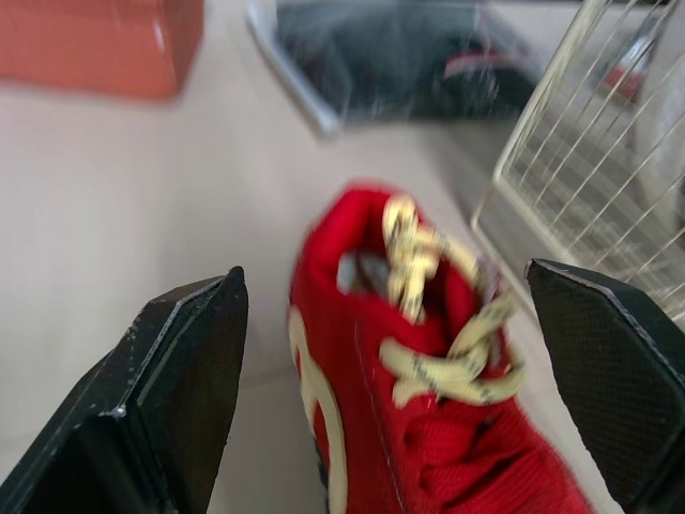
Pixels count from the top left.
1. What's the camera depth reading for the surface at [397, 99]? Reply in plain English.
The depth of the surface at [397, 99] is 290 mm.
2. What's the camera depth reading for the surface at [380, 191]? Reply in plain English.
The depth of the surface at [380, 191] is 147 mm.
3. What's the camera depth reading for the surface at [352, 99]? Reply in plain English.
The depth of the surface at [352, 99] is 284 mm.
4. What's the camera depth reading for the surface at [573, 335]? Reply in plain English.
The depth of the surface at [573, 335] is 82 mm.
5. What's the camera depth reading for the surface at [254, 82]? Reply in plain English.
The depth of the surface at [254, 82] is 318 mm.
